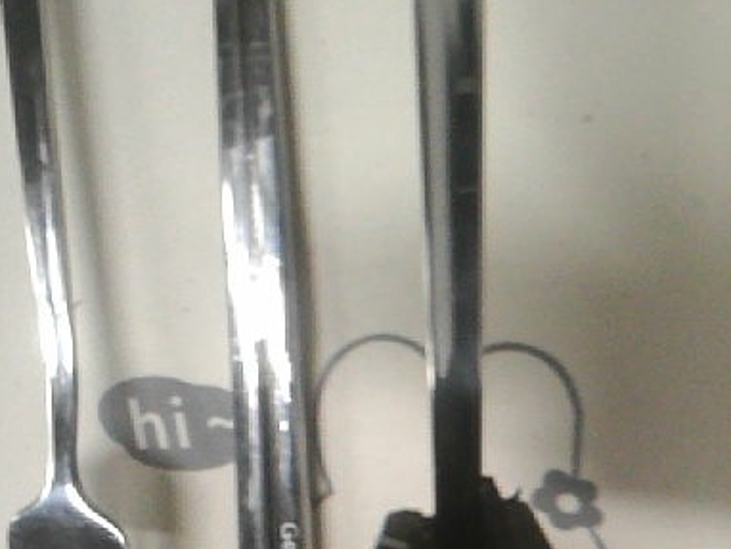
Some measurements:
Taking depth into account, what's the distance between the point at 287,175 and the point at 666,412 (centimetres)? 7.5
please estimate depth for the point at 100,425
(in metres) 0.184
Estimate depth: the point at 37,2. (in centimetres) 16.6
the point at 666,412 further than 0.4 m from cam Nope
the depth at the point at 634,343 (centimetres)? 15.1
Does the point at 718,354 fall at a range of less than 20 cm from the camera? Yep
